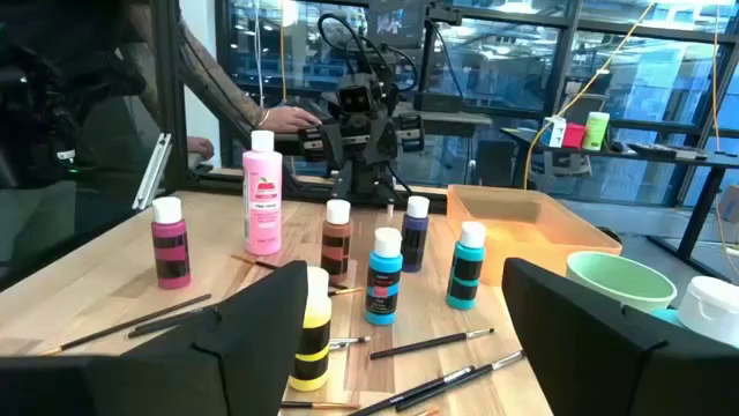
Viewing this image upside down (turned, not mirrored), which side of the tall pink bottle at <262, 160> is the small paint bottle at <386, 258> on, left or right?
left
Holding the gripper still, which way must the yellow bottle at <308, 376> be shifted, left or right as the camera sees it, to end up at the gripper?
right
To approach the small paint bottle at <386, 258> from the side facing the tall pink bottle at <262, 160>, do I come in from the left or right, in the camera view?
left
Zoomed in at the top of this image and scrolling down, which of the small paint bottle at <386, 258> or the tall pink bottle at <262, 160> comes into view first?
the tall pink bottle
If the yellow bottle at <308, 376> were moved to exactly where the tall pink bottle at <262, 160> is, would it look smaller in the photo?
yes
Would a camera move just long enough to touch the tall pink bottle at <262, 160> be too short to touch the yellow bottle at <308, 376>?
no
